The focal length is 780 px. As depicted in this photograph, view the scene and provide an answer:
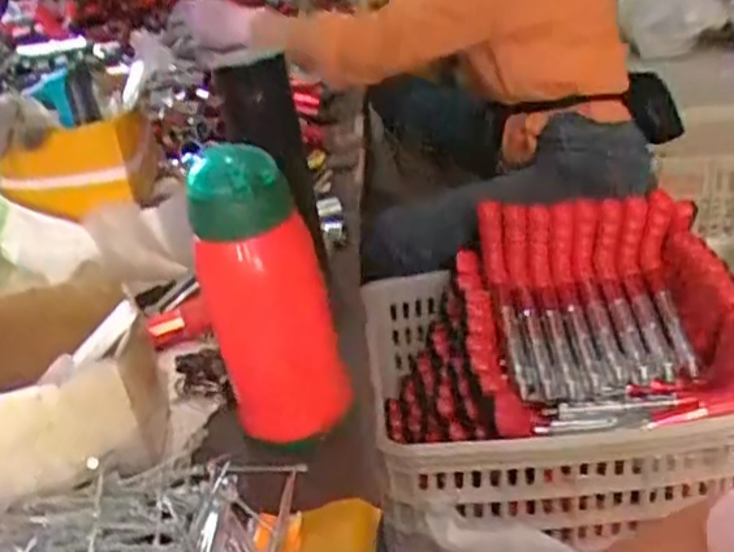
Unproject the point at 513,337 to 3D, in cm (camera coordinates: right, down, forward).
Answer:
(21.1, 8.9, 113.1)

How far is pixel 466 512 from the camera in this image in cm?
95.2

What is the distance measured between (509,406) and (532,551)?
308 millimetres

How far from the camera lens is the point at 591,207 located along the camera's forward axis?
1187mm

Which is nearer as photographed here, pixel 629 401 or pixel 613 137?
pixel 629 401

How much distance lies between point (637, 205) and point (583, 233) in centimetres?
9.3

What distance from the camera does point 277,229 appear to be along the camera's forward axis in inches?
18.85

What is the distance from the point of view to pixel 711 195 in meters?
1.894

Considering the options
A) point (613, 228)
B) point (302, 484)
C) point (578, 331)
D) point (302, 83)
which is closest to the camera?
point (302, 484)

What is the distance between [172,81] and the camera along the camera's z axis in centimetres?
155.5

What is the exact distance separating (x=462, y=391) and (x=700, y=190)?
3.584 feet

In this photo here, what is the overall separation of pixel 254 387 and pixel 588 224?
0.804 m

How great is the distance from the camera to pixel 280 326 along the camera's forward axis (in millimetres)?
519

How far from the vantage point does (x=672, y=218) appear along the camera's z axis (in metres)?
1.263

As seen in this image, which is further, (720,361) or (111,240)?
(720,361)

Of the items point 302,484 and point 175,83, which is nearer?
point 302,484

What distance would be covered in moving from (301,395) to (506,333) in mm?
647

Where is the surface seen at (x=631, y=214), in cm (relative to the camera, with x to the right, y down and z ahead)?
(41.6, -9.7, 123.2)

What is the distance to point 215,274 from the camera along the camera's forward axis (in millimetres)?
502

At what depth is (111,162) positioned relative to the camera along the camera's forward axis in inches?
28.75

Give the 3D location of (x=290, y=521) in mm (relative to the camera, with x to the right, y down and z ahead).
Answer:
(-47, 150, 481)

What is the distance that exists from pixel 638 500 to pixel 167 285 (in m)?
0.619

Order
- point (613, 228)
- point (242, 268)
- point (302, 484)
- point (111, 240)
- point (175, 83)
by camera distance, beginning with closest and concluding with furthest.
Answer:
point (242, 268)
point (111, 240)
point (302, 484)
point (613, 228)
point (175, 83)
